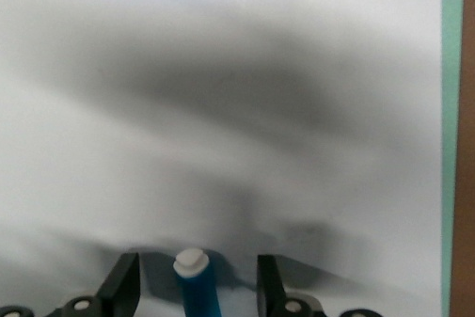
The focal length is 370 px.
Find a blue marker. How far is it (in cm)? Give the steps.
Location: (194, 268)
Edge pixels: (186, 313), (218, 305)
Size in the image = √((218 − 186)² + (313 − 305)²) = 33 px
Real size ≈ 1.4 cm
Depth = focal length × real size ÷ size in the image = 370 × 1.4 ÷ 33 = 15.7 cm
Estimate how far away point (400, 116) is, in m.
0.137
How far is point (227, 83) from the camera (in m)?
0.139
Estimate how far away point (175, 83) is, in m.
0.140
